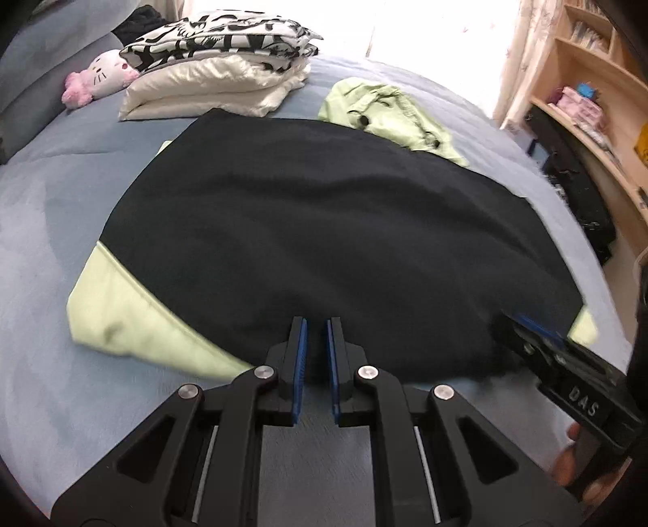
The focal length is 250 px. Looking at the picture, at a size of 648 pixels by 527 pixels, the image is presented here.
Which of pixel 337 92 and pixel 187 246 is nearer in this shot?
pixel 187 246

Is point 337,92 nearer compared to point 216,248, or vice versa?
point 216,248

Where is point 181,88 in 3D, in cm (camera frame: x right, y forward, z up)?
(-20.4, 26.2, 24.8)

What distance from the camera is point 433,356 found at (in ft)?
0.43

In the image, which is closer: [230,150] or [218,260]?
[218,260]

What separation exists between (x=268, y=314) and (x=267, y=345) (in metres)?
0.02

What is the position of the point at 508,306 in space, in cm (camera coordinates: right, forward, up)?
(15.4, 16.0, -3.9)

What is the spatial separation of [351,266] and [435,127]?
1.299ft

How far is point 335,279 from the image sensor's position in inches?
5.73

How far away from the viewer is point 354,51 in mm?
1067

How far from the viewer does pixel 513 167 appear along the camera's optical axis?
0.45 meters

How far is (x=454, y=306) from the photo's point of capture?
0.15 meters

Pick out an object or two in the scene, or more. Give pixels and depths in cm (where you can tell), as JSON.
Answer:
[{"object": "light green jacket", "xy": [385, 109], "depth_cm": 38.0}, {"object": "pink plush toy", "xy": [97, 76]}]

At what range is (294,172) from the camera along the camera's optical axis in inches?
7.61

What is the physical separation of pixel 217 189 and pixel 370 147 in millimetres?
167

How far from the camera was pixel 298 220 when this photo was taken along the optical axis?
6.59 inches

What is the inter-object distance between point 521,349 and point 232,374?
7.42 inches

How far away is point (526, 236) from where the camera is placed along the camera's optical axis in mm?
232
